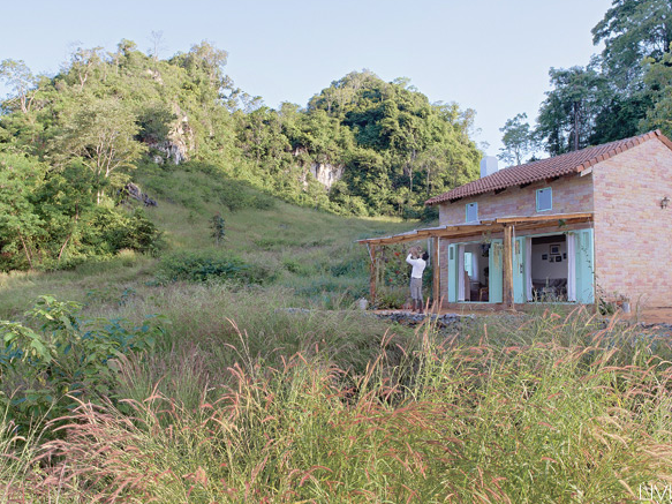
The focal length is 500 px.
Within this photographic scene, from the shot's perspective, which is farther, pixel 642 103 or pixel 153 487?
pixel 642 103

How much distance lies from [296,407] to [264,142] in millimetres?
56895

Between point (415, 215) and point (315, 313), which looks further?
point (415, 215)

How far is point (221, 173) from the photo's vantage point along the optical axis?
47.8 m

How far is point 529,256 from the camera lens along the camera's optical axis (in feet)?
47.2

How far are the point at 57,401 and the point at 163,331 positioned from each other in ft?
3.29

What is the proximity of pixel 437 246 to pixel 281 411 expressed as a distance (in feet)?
38.1

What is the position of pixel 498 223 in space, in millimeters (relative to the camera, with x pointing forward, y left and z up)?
(12582, -4159, 739)

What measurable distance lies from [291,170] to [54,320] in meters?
54.0

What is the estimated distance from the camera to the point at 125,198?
33206 millimetres

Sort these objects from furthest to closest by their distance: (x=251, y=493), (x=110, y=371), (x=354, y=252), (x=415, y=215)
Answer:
(x=415, y=215) > (x=354, y=252) > (x=110, y=371) > (x=251, y=493)

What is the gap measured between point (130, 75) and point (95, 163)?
21182mm

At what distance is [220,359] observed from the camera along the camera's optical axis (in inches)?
190

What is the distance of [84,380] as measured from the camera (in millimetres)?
4005

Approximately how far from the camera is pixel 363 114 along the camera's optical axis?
6805cm

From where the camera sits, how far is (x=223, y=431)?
261 cm

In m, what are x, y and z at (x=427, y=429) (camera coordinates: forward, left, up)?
(2.24, -0.41, -0.80)

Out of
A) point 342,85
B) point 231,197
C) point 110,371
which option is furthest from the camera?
point 342,85

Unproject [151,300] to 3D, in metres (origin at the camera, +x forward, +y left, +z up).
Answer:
(9.49, 3.41, -0.89)

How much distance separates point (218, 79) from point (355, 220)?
31.1 m

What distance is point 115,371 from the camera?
3.94 meters

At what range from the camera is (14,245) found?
965 inches

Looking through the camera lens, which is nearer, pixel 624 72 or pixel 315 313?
pixel 315 313
